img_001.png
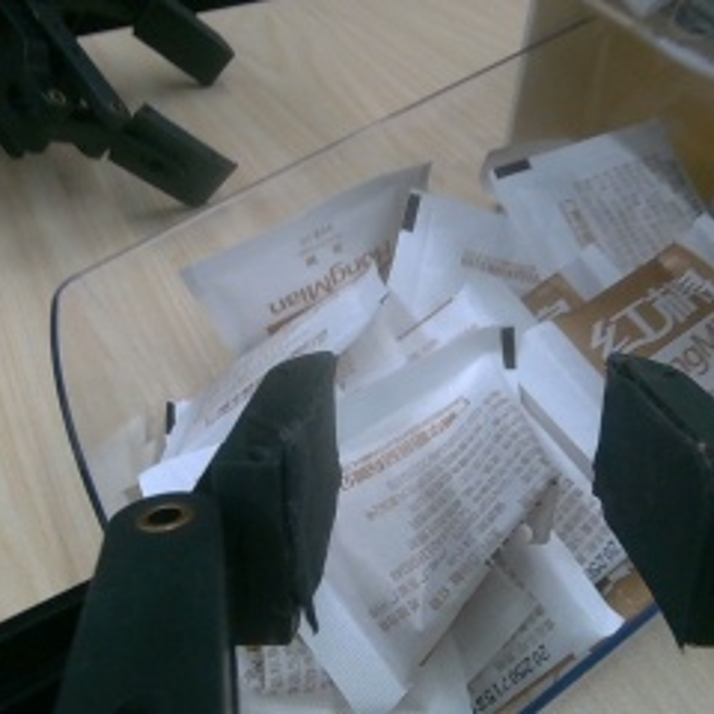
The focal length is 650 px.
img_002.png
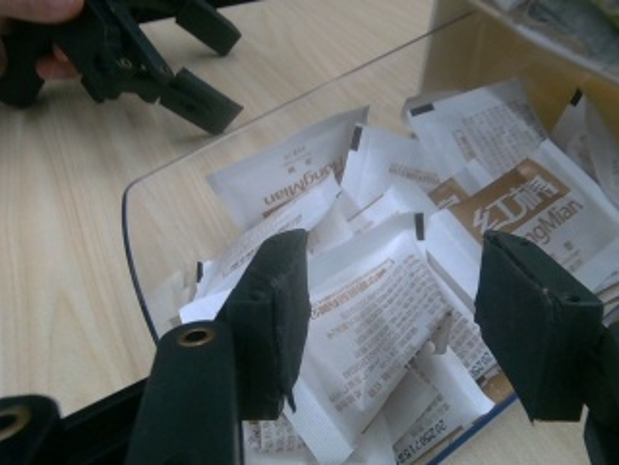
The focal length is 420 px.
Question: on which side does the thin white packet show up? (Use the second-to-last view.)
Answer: Right

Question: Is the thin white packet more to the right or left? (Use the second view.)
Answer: Right

